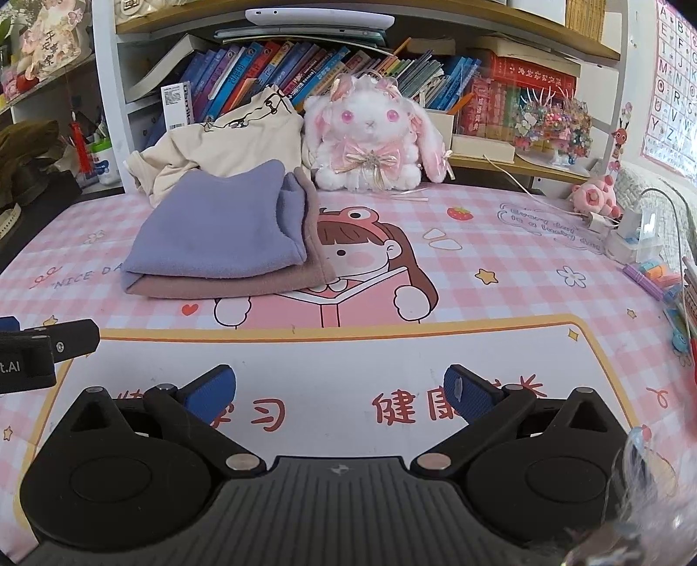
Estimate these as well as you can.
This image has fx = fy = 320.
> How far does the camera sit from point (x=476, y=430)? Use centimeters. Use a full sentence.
From where the picture was taken, point (x=476, y=430) is about 6.4 cm away.
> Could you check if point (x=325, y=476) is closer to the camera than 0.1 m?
yes
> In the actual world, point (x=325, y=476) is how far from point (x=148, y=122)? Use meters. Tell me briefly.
Straight-line distance, point (x=325, y=476) to point (x=148, y=122): 0.739 m.
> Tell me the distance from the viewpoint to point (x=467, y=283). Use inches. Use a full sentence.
From the lens, point (x=467, y=283) is about 12.2 in away.
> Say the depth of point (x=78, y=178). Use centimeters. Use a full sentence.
From the lens, point (x=78, y=178) is about 56.0 cm away.
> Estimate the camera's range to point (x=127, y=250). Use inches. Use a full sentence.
The distance from the camera to point (x=127, y=250) is 14.4 in.
